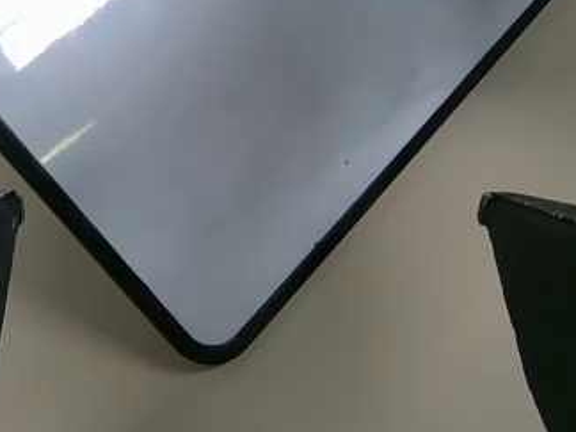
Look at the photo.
1. camera to point (123, 34) distance pls
(in centimeters) Roughly is fine.
Relative to the camera, point (123, 34) sits at a depth of 15 centimetres.
2. What distance is point (118, 256) from the camera at? (in centimeters) Roughly is fine.
Relative to the camera, point (118, 256) sits at a depth of 14 centimetres.
3. Which is more close to camera, point (320, 63) or point (9, 244)?
Of point (320, 63) and point (9, 244), the shallower in depth is point (9, 244).
4. Tell me the distance from the viewpoint to point (377, 82). (in centimeters) Roughly is fine.
The camera's distance to point (377, 82) comes out to 19 centimetres.
5. In this picture, how far from the camera is point (208, 384)? (in centimeters) Roughly is fine.
Point (208, 384) appears at a camera distance of 17 centimetres.
